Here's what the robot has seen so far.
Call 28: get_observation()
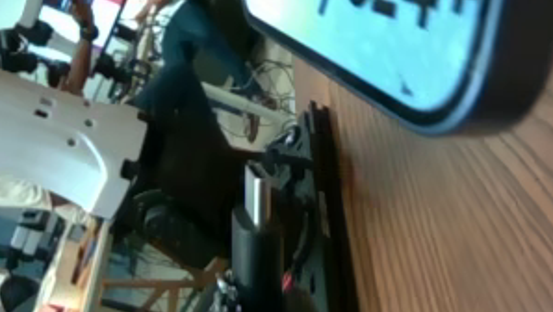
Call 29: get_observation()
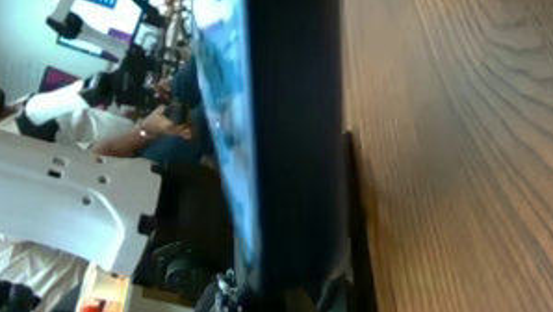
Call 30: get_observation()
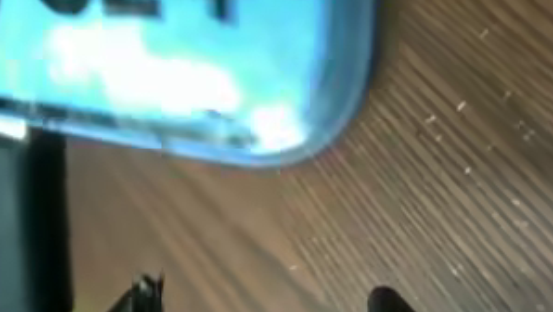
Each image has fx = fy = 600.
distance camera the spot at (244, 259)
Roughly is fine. 24 cm.
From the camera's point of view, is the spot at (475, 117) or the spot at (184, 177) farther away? The spot at (184, 177).
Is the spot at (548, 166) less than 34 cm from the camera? Yes.
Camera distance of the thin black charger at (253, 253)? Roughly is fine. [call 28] 9 cm.
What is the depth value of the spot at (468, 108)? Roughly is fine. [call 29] 40 cm.
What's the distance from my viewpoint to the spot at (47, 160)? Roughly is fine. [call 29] 41 cm.
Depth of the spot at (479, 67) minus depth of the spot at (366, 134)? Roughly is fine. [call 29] -14 cm.
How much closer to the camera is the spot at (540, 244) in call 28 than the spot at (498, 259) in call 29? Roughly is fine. 4 cm.
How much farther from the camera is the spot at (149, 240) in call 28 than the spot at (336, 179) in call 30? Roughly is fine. 19 cm.
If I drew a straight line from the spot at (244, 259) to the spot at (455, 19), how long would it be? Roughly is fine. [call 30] 12 cm.
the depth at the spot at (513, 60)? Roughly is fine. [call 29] 37 cm.
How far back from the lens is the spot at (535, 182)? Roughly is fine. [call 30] 17 cm.
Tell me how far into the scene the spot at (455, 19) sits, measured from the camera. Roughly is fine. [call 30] 19 cm.
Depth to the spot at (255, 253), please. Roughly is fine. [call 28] 9 cm.
